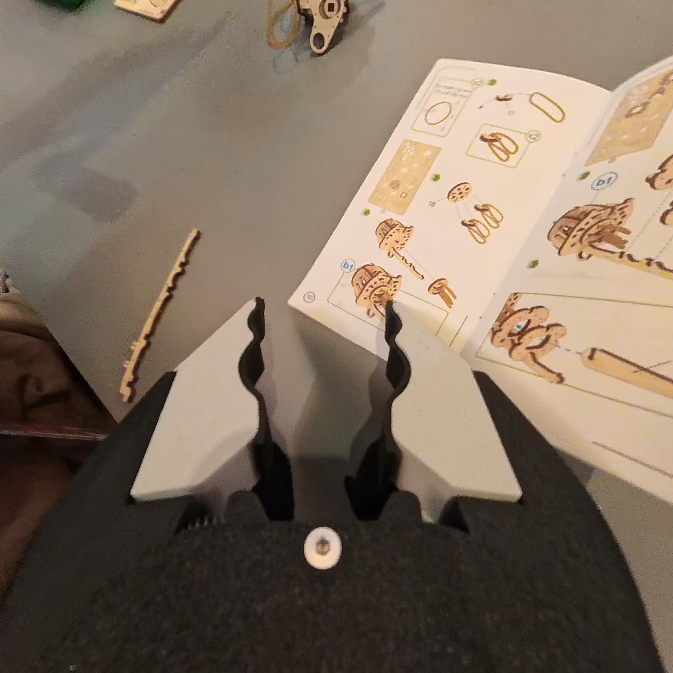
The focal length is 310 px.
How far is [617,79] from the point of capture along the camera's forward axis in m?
0.15

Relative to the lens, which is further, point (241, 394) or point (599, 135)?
point (599, 135)

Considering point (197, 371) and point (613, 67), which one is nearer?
point (197, 371)

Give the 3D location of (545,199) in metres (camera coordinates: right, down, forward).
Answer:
(0.096, -0.063, 0.145)

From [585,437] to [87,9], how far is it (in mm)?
569

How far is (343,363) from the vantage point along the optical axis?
15.6 centimetres

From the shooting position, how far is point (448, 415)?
78 mm

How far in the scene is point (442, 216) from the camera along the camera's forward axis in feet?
0.52

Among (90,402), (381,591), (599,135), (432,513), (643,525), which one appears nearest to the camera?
(381,591)

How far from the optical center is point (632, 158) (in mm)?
128

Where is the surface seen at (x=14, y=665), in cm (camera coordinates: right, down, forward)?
(-4.3, 4.4, 4.1)

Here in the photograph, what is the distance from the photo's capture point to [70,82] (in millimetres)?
300

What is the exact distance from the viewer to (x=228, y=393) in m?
0.08

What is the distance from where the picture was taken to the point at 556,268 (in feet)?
0.43

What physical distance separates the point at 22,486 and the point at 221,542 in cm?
21.1

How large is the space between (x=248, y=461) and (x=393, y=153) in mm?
178

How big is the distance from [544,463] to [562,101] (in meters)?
0.18

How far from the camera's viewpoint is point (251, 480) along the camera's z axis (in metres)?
0.07

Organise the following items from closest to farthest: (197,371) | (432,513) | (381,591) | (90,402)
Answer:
1. (381,591)
2. (432,513)
3. (197,371)
4. (90,402)

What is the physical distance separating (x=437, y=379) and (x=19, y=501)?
23.5 cm

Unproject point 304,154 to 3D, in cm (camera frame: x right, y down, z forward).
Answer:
(-2.1, -11.5, 19.5)
